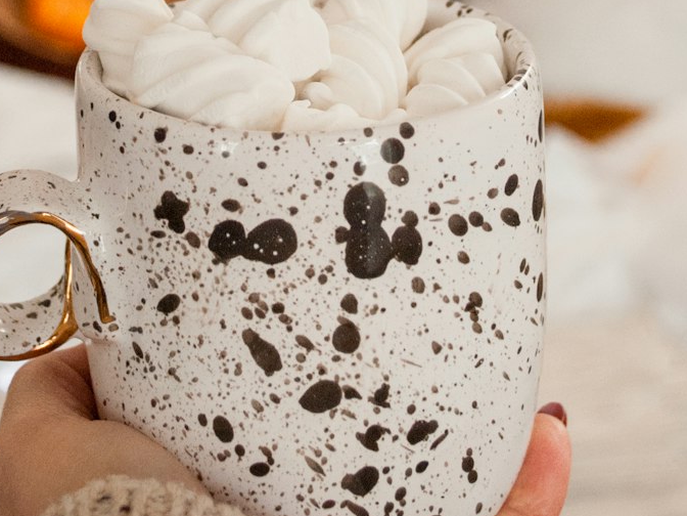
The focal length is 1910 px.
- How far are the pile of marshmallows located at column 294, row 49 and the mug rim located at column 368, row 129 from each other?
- 2.5 centimetres
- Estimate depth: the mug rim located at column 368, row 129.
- 36.4 centimetres
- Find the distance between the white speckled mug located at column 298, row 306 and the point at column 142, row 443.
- 4.9 centimetres
